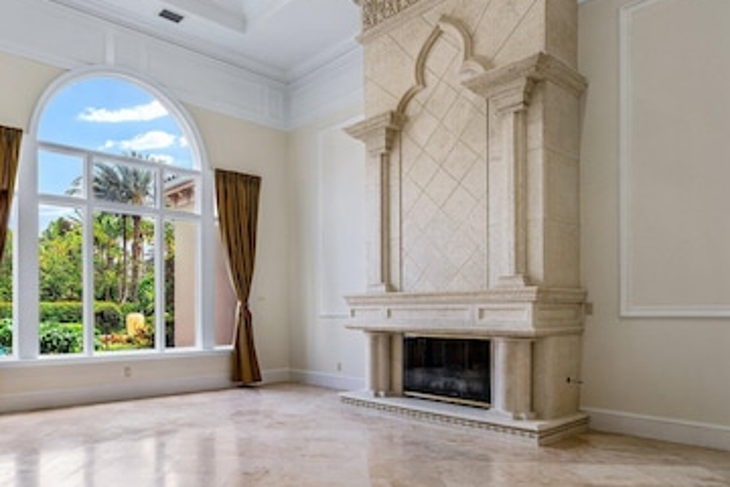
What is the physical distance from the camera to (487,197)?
5164 mm

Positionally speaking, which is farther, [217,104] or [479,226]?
[217,104]

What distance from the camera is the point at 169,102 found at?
6934 millimetres

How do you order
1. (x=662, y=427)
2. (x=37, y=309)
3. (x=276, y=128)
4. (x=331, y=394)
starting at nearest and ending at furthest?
(x=662, y=427) < (x=37, y=309) < (x=331, y=394) < (x=276, y=128)

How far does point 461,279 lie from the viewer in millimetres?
5248

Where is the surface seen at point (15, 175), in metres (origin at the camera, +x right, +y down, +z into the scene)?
(-3.67, -0.71, 5.31)

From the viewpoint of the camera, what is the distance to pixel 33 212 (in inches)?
218

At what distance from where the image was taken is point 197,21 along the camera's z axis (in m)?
6.63

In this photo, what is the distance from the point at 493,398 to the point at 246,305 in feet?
12.3

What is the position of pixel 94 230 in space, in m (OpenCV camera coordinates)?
(-3.26, -0.15, 6.13)

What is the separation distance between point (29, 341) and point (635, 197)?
6.04 meters

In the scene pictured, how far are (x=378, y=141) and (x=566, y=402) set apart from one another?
322cm

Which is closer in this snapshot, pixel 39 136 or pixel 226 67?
pixel 39 136

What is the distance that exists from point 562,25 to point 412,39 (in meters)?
1.46

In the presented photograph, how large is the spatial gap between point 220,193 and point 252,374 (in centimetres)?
252

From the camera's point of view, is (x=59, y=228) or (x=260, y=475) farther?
(x=59, y=228)

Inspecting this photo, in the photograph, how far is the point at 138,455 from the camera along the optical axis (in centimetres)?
362

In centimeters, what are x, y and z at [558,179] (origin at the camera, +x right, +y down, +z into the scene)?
(163, -52, 500)

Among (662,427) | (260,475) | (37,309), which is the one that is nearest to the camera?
(260,475)

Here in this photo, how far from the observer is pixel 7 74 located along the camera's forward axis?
5534 mm

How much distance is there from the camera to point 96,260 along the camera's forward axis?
6.13m

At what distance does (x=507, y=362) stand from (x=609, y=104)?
2394 mm

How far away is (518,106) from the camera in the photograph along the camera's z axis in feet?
16.2
